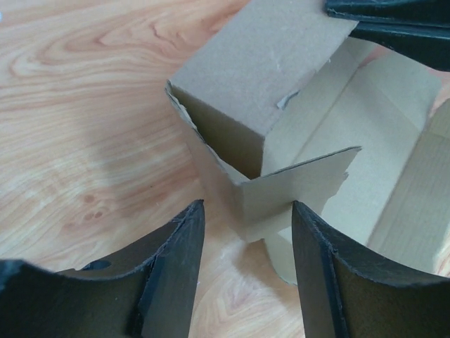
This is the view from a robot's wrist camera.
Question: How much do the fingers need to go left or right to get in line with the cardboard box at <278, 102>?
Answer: 1.2cm right

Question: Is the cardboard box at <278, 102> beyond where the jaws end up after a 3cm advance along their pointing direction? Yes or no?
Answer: no

